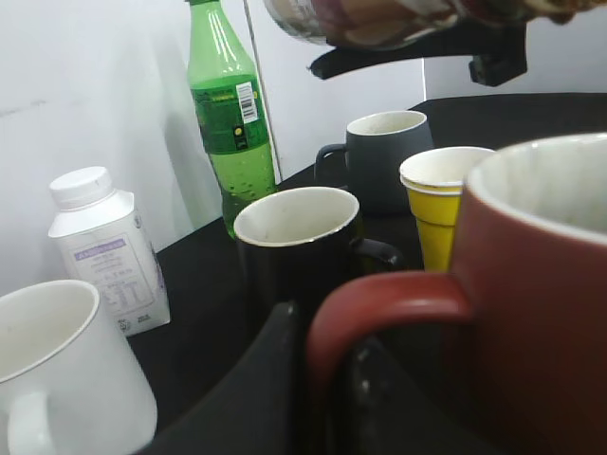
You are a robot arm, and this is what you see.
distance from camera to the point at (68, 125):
39.6 centimetres
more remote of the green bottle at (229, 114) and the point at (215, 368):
the green bottle at (229, 114)
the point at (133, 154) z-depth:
44.1 centimetres
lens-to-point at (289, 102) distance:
58.3 centimetres
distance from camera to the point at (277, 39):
55.6 centimetres
